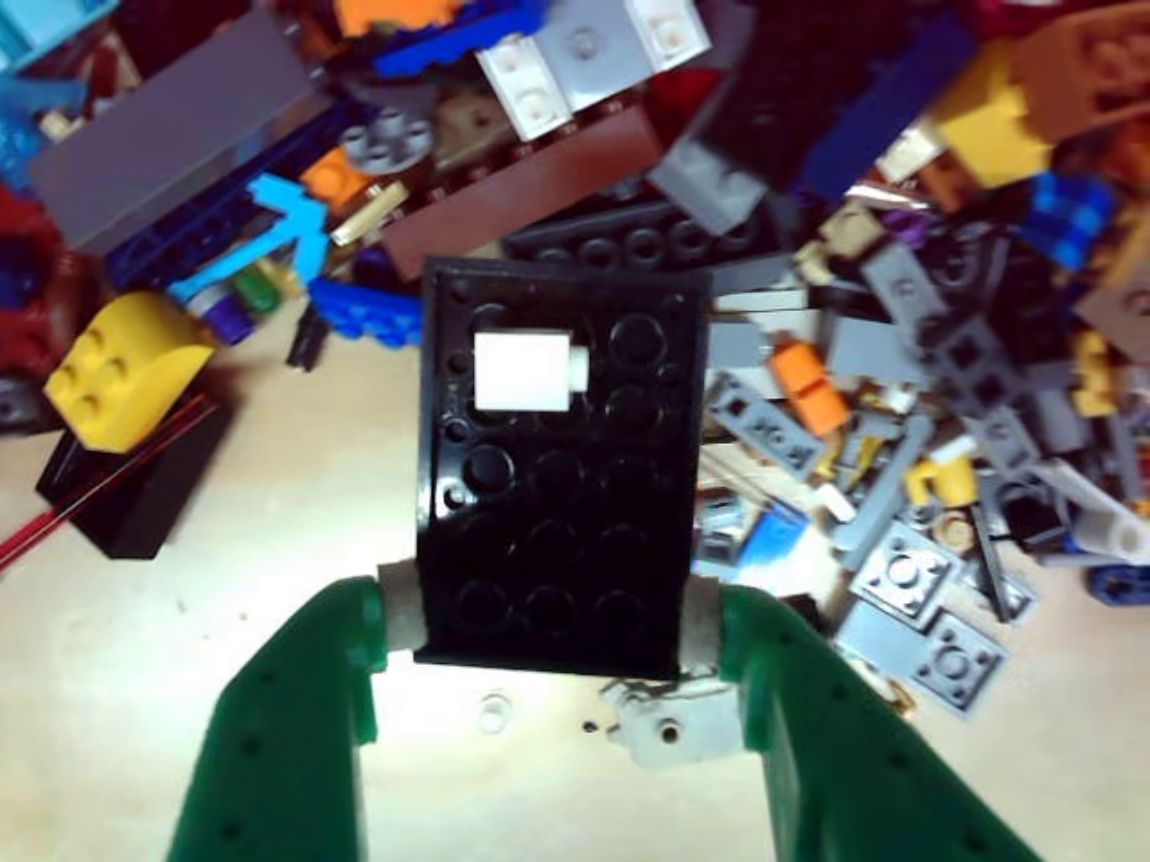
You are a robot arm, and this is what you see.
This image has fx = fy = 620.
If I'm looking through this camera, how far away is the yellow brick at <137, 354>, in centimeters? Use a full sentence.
The camera is separated from the yellow brick at <137, 354> by 15.0 centimeters.
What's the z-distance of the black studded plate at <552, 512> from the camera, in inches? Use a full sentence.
Relative to the camera, the black studded plate at <552, 512> sits at a depth of 4.7 inches.
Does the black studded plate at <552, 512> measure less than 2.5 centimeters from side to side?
no
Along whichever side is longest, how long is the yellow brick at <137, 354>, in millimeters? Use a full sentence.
Tip to tip, the yellow brick at <137, 354> measures about 39 millimeters.
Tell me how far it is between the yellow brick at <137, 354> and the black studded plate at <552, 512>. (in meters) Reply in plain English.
Straight-line distance, the yellow brick at <137, 354> to the black studded plate at <552, 512>: 0.110 meters.
